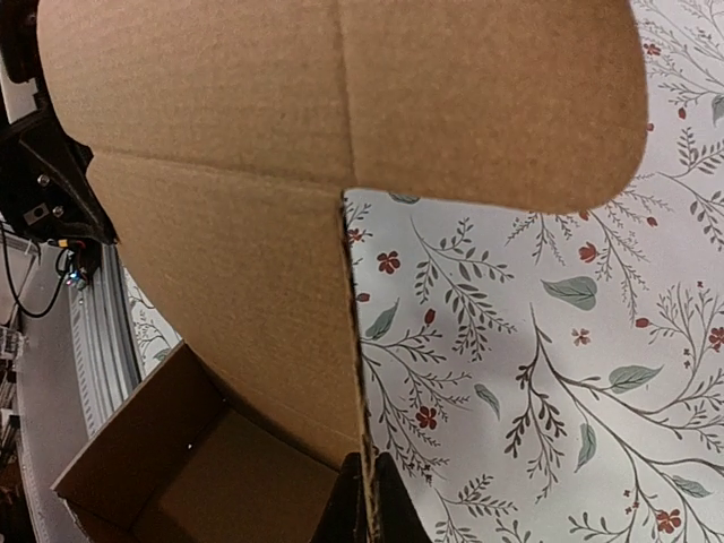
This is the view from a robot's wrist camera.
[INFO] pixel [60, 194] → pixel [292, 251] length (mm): 159
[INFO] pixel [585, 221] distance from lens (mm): 206
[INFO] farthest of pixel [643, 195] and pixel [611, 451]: pixel [643, 195]
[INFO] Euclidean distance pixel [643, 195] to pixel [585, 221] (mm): 44
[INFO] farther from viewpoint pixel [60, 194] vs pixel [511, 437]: pixel [511, 437]
